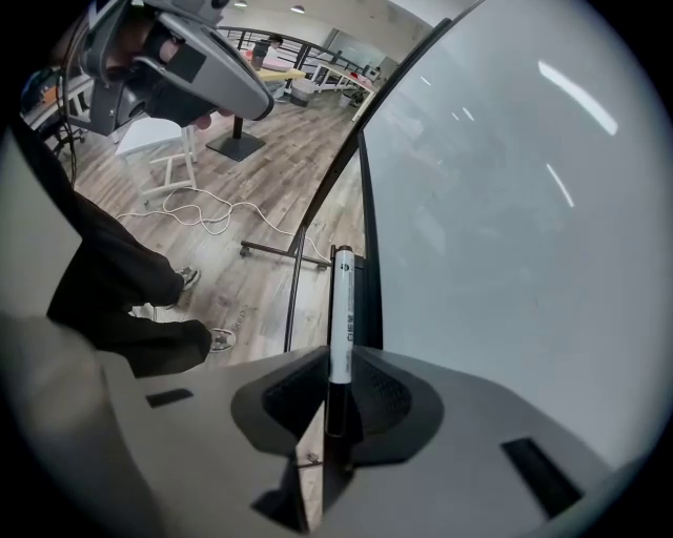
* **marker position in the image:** x=340, y=305
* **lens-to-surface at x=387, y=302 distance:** 0.14 metres
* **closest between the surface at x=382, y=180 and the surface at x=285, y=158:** the surface at x=382, y=180
